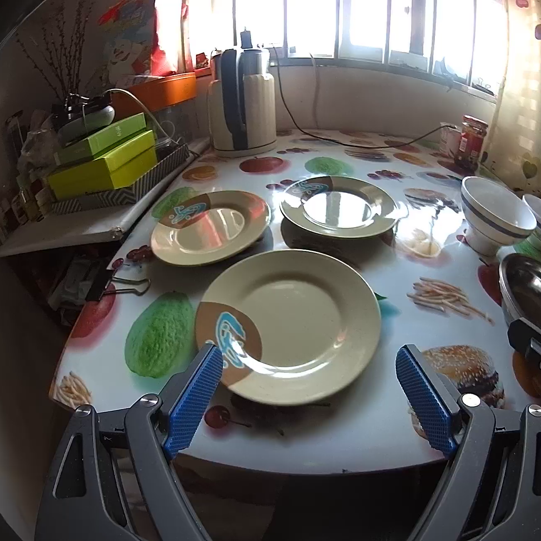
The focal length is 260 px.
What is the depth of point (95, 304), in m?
0.216
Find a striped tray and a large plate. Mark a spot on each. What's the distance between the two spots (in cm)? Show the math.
Striped tray: pixel (132, 194), depth ≈ 35.5 cm
Large plate: pixel (342, 207), depth ≈ 31.8 cm
Gap across the image ≈ 35.7 cm
Depth gap = 35.5 − 31.8 = 3.7 cm
Straight-line distance = √(gap across the image² + depth gap²) = √(35.7² + 3.7²) = 35.9 cm
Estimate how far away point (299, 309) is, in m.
0.215
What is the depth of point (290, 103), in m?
0.598
